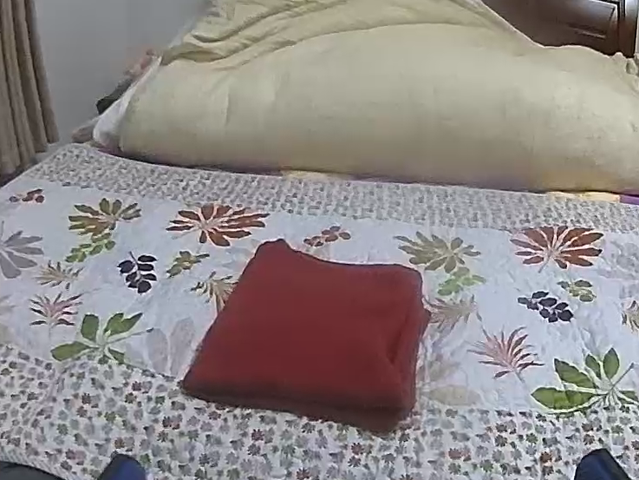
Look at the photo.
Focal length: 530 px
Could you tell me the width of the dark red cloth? 239 mm.
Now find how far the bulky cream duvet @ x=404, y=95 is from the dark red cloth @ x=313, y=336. 650 mm.
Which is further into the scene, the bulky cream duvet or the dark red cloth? The bulky cream duvet.
